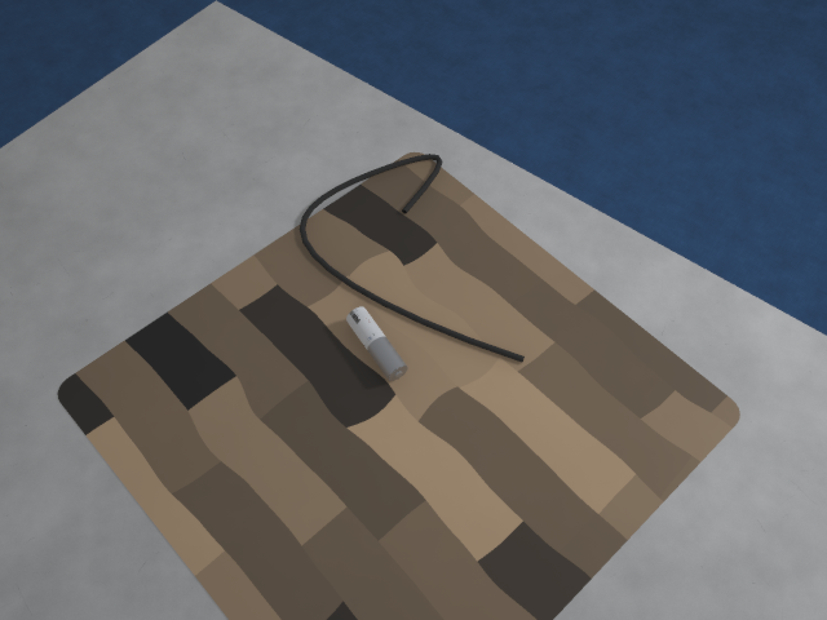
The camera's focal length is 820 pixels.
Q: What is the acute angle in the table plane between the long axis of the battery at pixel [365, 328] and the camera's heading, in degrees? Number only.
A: 34
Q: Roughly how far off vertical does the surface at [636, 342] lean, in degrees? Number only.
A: 90
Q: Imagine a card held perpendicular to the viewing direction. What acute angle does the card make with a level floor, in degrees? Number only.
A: 33
